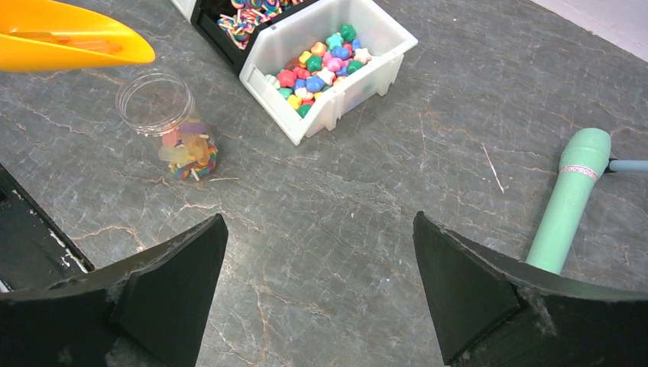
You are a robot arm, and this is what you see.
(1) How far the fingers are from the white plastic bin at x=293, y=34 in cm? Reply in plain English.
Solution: It's 32.3 cm.
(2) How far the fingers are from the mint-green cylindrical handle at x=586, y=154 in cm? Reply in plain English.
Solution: It's 38.3 cm.
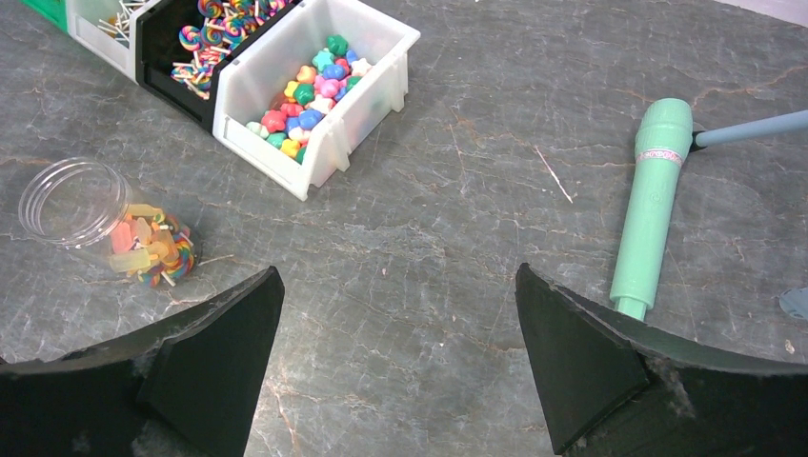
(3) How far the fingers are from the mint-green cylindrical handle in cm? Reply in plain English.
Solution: It's 32.9 cm.
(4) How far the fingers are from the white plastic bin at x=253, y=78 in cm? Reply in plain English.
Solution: It's 32.1 cm.
